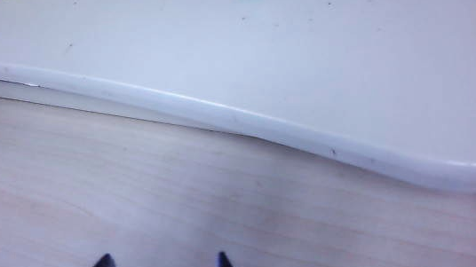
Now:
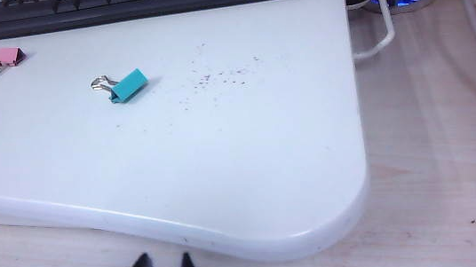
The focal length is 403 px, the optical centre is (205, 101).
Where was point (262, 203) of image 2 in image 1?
[445, 121]
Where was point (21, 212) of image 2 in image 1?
[137, 100]
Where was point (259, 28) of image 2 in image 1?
out of view
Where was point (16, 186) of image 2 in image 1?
[132, 73]
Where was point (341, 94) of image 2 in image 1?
out of view
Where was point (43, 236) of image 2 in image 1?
[152, 130]
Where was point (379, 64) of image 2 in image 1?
out of view
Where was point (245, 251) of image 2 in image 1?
[418, 175]
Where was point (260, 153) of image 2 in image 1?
[438, 60]
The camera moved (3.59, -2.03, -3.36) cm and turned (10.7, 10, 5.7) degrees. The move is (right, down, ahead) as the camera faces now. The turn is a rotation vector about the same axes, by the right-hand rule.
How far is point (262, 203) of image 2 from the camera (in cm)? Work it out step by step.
Same point in image 1: (445, 121)
Lens distortion: small
With the camera's turn undone = (445, 121) rotated by (-10.7, -10, -5.7) degrees = (366, 174)
Parallax in x = 366 - 262 = 104 px
Pixels from centre = 366 - 205 = 161 px
Depth = (focal length * move right - pixels from centre * move ahead) / parallax = (403 * 3.59 - 161 * (-3.36)) / 104 = (1446.77 - (-540.96)) / 104 = 1987.73 / 104 = 19.1 cm
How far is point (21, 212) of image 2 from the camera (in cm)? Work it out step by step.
Same point in image 1: (137, 100)
Lens distortion: small
With the camera's turn undone = (137, 100) rotated by (-10.7, -10, -5.7) degrees = (64, 189)
Parallax in x = 64 - 21 = 43 px
Pixels from centre = 64 - 205 = -141 px
Depth = (focal length * move right - pixels from centre * move ahead) / parallax = (403 * 3.59 - (-141) * (-3.36)) / 43 = (1446.77 - 473.76) / 43 = 973.01 / 43 = 22.6 cm
